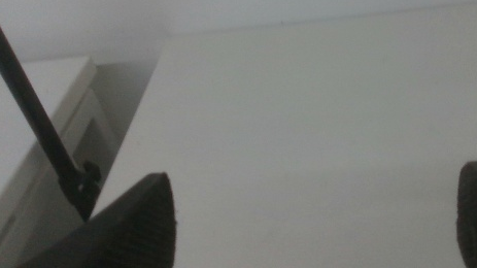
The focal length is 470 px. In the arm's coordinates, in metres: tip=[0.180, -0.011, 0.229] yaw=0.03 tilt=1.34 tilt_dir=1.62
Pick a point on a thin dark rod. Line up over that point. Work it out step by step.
Thin dark rod: pixel (27, 103)
Spot straight below the gripper: below the picture
Error right in the picture ≈ -0.294 m
Error up in the picture ≈ 0.296 m
Picture right, in the arm's axes = (cos(yaw), sin(yaw)) = (cos(0.03), sin(0.03)) = (1.000, 0.030)
Picture up, in the arm's axes = (-sin(yaw), cos(yaw)) = (-0.030, 1.000)
Move = error right × picture right + error up × picture up = -0.294 × (1.000, 0.030) + 0.296 × (-0.030, 1.000) = (-0.303, 0.287) m
New position = tip + move = (0.180, -0.011) + (-0.303, 0.287) = (-0.123, 0.276) m
Length of the move = √((-0.303)² + 0.287²) = 0.417 m
Lined up before the move (within 0.02 m)? 0.417 ≥ 0.02, so no
